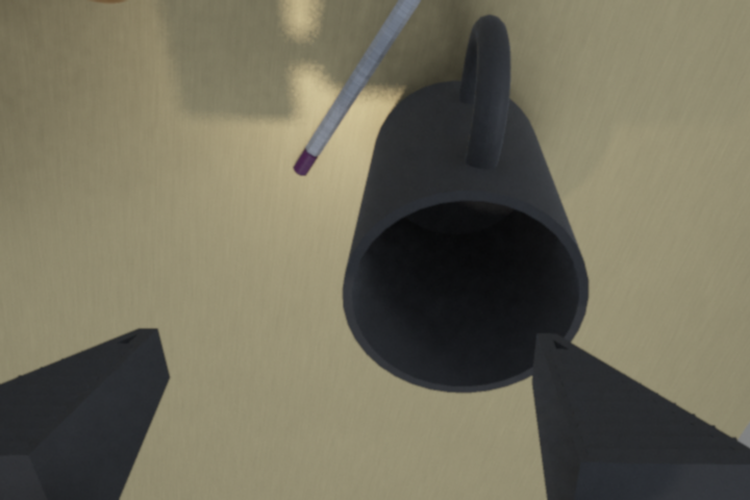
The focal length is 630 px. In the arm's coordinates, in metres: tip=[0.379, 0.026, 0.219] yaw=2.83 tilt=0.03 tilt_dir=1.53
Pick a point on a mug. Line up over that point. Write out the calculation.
Mug: pixel (461, 258)
Spot straight below the gripper: (384, 161)
Gap right in the image ≈ 0.035 m
Gap up in the image ≈ -0.037 m
Image right, in the arm's axes = (cos(yaw), sin(yaw)) = (cos(2.83), sin(2.83)) = (-0.952, 0.307)
Image up, in the arm's axes = (-sin(yaw), cos(yaw)) = (-0.307, -0.952)
Move = gap right × image right + gap up × image up = 0.035 × (-0.952, 0.307) + (-0.037) × (-0.307, -0.952) = (-0.022, 0.046) m
New position = tip + move = (0.379, 0.026) + (-0.022, 0.046) = (0.357, 0.072) m
Distance to move = √((-0.022)² + 0.046²) = 0.051 m
Lined up already (within 0.02 m)? 0.051 ≥ 0.02, so no
